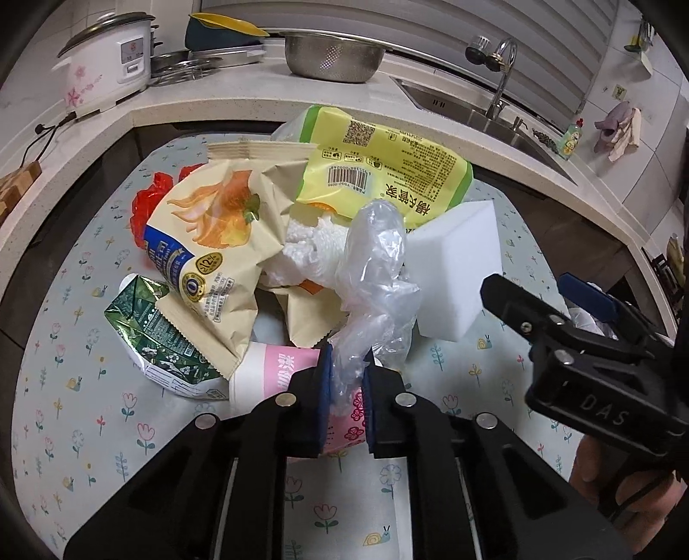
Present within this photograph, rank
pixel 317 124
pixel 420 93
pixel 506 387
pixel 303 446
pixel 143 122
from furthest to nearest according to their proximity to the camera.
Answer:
1. pixel 420 93
2. pixel 143 122
3. pixel 506 387
4. pixel 317 124
5. pixel 303 446

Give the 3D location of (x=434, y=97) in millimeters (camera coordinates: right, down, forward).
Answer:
(309, -633, 724)

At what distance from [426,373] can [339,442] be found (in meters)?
0.102

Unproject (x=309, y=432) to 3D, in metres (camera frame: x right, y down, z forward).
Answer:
(-0.010, 0.044, 0.068)

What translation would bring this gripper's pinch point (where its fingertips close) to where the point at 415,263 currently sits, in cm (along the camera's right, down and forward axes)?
(4.0, -4.4, 1.8)

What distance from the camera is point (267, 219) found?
0.451ft

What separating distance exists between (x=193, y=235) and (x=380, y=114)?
36.9cm

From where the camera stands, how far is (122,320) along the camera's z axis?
5.39 inches

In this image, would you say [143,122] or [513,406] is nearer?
[513,406]

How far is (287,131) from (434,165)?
12.5 centimetres

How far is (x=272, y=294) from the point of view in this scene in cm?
21.7

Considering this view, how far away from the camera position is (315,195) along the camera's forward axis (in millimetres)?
184

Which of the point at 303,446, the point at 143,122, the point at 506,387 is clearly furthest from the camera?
the point at 143,122

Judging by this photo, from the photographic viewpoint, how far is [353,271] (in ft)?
0.417

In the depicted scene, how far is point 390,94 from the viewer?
488 millimetres

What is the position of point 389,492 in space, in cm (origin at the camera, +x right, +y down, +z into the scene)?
(3.1, 14.8, 13.9)

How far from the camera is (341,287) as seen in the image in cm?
13.2

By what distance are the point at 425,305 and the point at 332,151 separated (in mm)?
135

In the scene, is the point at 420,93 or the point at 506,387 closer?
the point at 506,387

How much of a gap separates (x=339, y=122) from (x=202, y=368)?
0.200 m

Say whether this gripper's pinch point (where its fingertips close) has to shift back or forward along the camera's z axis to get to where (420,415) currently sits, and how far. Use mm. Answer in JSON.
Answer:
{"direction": "back", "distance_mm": 61}

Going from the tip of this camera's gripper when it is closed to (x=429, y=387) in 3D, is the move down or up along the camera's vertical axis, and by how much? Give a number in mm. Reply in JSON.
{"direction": "down", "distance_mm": 51}

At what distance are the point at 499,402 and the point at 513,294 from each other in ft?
0.491

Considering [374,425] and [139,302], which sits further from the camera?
[139,302]

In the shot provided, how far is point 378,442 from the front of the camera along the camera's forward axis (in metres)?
0.065

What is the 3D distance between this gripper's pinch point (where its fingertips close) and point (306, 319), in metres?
0.049

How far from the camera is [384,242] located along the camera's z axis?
127mm
